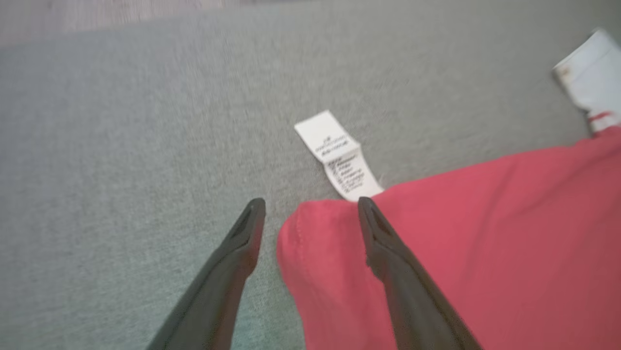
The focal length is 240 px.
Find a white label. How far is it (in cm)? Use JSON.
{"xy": [340, 155], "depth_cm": 14.9}
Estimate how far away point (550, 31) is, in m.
0.22
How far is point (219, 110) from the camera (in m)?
0.15
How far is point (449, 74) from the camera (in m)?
0.18
